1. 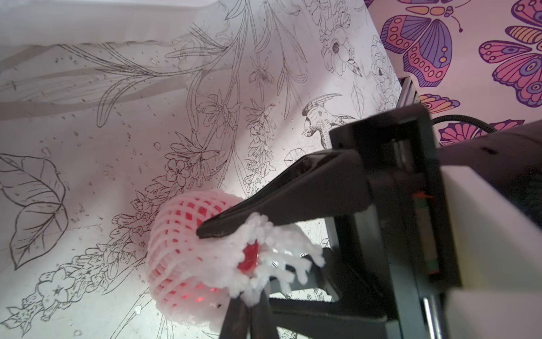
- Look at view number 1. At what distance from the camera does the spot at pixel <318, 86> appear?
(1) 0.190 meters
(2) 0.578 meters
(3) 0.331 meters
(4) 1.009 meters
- (3) 0.331 meters
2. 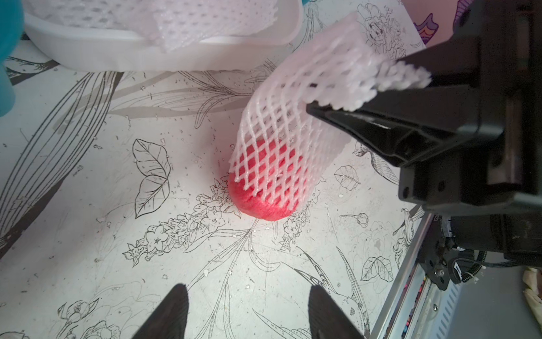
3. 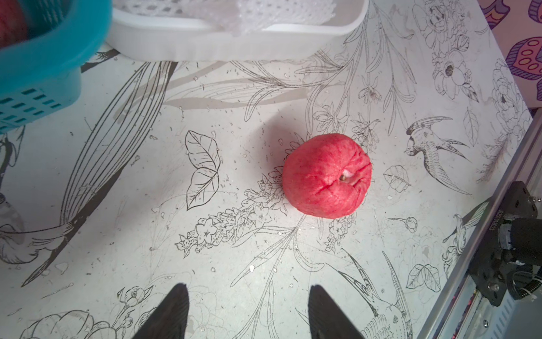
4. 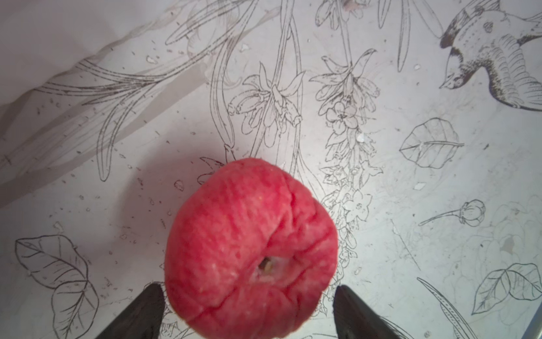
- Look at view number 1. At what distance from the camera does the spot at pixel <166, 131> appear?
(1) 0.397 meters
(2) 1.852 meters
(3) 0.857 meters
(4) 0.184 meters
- (4) 0.184 meters
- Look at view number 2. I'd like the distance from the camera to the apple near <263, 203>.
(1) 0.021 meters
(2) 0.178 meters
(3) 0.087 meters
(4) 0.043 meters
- (2) 0.178 meters
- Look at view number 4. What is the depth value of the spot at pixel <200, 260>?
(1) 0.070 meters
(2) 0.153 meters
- (1) 0.070 meters
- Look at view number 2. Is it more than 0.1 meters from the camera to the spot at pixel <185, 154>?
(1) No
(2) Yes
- (2) Yes
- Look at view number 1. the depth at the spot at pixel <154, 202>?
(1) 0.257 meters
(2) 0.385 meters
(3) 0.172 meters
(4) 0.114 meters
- (3) 0.172 meters
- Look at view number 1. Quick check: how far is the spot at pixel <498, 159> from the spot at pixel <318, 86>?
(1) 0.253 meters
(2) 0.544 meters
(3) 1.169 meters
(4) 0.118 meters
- (1) 0.253 meters
